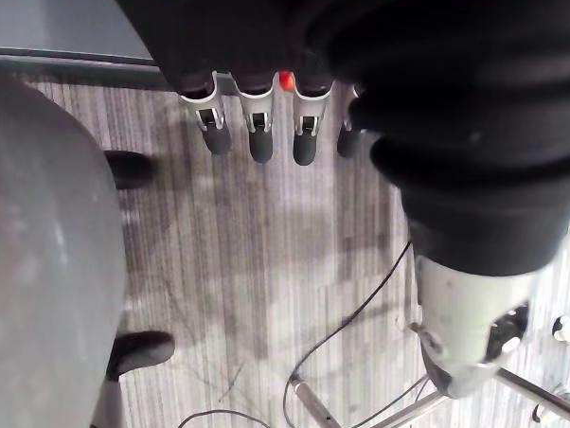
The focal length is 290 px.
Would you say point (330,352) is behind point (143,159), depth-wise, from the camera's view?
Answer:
yes
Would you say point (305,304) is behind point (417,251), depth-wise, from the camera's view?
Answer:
yes
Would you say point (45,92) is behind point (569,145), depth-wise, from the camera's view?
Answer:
yes
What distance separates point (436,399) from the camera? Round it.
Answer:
About 56cm from the camera.
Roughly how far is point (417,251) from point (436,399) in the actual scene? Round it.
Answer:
Around 65cm, point to point.
